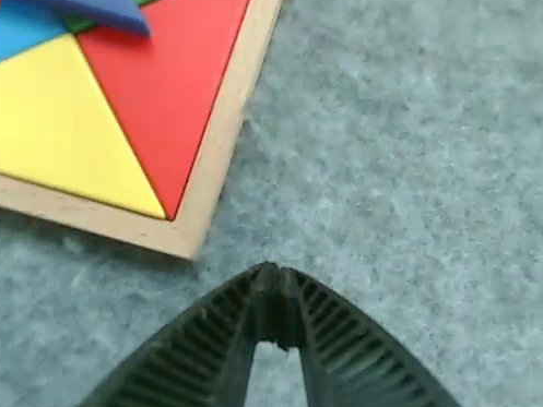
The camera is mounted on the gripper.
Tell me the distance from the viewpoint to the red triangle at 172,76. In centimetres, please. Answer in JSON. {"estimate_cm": 16.0}
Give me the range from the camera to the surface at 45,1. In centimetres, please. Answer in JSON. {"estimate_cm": 15.7}
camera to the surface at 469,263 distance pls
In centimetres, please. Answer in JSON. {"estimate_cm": 16.1}
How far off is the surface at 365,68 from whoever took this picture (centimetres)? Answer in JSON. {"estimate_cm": 17.3}
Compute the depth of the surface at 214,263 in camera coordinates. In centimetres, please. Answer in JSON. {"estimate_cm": 15.7}
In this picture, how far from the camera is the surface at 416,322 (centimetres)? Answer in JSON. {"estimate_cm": 15.7}
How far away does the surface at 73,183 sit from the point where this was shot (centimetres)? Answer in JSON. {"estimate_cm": 15.1}
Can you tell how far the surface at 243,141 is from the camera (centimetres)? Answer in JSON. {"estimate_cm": 16.5}
